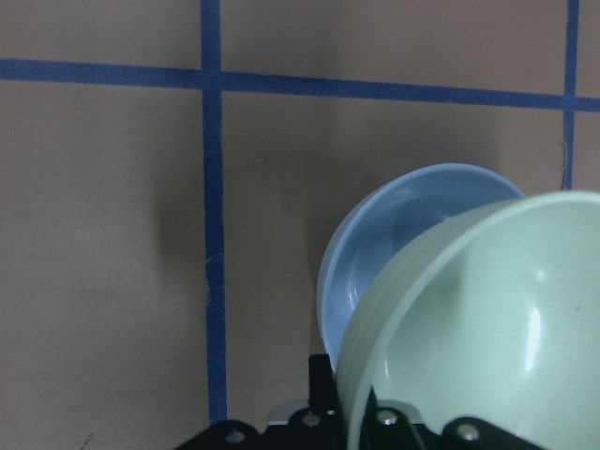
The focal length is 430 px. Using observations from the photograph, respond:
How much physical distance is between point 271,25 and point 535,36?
0.178 metres

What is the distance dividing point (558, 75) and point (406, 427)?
28.0 cm

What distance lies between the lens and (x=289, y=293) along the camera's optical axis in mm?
249

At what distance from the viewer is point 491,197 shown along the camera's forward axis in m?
0.228

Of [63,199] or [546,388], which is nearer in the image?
[546,388]

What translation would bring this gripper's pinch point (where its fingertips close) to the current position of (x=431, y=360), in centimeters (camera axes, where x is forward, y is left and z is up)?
(1.1, -3.8, 0.5)

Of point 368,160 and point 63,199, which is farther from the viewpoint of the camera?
point 368,160

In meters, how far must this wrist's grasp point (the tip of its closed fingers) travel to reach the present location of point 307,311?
0.094

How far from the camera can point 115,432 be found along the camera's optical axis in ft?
0.753

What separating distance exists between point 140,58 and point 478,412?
0.224 m

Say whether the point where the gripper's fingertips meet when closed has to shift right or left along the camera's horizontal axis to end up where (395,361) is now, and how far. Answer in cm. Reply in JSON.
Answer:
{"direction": "right", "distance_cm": 2.3}

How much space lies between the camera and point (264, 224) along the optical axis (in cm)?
24.1

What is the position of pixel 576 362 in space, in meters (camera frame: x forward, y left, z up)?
(0.175, -0.110, -0.055)

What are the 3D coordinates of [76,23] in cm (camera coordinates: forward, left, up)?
(20.7, 10.8, 9.7)

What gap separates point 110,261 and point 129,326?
0.036 meters

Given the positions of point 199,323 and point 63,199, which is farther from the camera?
point 199,323

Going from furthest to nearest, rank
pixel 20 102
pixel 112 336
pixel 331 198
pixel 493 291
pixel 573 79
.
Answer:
pixel 573 79
pixel 331 198
pixel 112 336
pixel 20 102
pixel 493 291

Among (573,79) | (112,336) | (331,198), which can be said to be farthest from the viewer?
(573,79)

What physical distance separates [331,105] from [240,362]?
0.507ft

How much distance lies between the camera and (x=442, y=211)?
0.804ft

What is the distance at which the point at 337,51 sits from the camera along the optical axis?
24.6 centimetres

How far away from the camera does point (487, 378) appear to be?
0.176 m

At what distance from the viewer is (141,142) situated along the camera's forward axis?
220 mm

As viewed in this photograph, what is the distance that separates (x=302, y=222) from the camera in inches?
9.73

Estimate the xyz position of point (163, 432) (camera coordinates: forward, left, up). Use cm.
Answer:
(23.7, 7.6, -11.2)

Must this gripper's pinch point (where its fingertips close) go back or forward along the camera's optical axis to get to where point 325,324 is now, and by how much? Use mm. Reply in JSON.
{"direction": "forward", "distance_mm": 52}

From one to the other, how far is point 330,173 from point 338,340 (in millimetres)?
93
